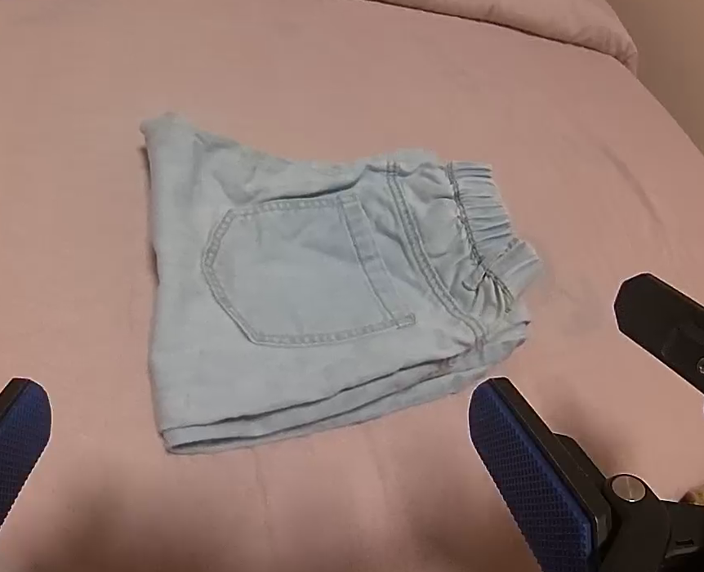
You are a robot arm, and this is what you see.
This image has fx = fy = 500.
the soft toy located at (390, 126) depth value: no soft toy in view
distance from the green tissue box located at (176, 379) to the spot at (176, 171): can't see any green tissue box
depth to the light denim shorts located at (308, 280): 30 centimeters
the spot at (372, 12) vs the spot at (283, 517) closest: the spot at (283, 517)
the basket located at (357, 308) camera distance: not in the image
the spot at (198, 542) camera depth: 21 centimeters
